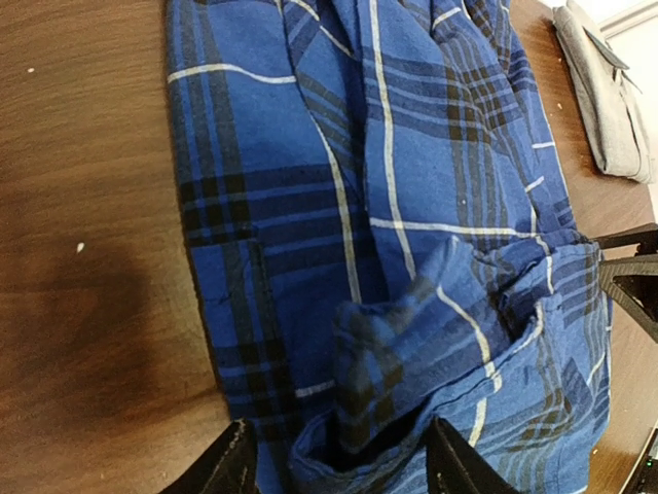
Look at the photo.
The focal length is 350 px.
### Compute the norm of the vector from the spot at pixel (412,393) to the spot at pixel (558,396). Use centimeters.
8.3 centimeters

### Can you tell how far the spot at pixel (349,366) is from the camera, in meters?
0.103 meters

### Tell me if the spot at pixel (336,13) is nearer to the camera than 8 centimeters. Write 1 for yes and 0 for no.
0

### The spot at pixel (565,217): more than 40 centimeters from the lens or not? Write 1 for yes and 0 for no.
0

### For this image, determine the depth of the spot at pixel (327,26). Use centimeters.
13.9 centimeters

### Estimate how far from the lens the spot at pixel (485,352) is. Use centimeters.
11.1 centimeters

